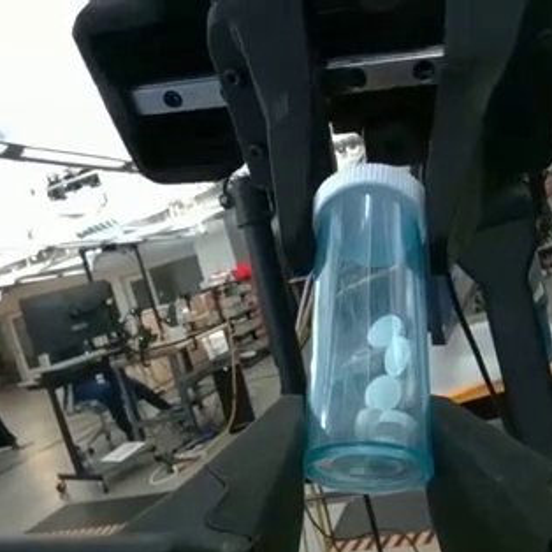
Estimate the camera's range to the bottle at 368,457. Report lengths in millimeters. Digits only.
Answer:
90
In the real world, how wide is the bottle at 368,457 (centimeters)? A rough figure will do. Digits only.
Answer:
2
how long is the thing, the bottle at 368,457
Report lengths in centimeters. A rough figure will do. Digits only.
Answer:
6
